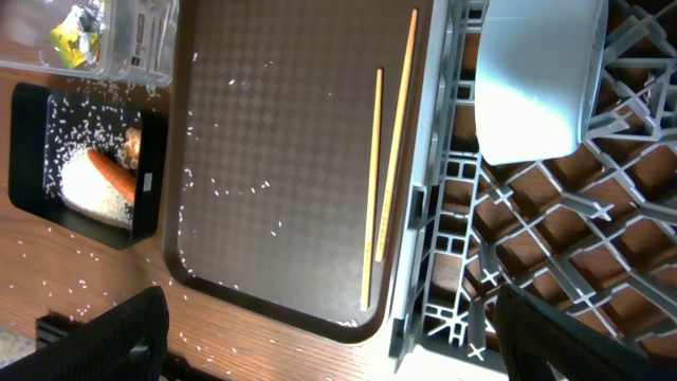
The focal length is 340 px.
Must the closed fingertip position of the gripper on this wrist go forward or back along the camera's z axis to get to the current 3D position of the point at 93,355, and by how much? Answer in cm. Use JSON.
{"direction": "back", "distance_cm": 3.3}

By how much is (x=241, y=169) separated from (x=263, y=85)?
9.9 cm

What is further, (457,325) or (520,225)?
(457,325)

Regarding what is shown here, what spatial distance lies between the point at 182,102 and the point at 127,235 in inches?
7.98

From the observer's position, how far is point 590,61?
17.2 cm

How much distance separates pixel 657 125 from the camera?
0.244m

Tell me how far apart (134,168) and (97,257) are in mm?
177

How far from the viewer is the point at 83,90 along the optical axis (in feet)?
1.627

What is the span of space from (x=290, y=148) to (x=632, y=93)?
294 millimetres

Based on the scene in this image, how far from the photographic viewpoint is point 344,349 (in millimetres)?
368

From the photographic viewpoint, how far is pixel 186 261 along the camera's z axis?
1.457ft

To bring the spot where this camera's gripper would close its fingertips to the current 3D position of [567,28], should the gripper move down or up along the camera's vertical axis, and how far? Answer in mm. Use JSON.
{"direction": "up", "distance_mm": 115}

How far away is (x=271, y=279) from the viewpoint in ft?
1.298

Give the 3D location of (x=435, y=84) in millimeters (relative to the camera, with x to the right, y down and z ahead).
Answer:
(65, -68, 223)

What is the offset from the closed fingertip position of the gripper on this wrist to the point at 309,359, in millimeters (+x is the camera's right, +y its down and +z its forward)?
(-29, 159, 293)

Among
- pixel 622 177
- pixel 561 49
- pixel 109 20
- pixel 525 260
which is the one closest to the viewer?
pixel 561 49

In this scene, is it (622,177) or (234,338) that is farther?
(234,338)

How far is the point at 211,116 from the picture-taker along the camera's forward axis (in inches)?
16.21

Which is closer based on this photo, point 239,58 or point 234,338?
point 239,58

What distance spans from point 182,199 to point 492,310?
42.1 cm

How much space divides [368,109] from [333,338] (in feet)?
0.787

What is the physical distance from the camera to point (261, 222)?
0.394m

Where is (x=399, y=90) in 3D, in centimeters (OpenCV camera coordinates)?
(6.1, -9.3, 32.4)

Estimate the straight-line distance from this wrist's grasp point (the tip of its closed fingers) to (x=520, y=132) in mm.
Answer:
158

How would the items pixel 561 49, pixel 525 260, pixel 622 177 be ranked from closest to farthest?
pixel 561 49
pixel 622 177
pixel 525 260

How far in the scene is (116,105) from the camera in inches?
18.58

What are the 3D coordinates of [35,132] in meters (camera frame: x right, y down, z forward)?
(-0.464, -0.086, 0.526)
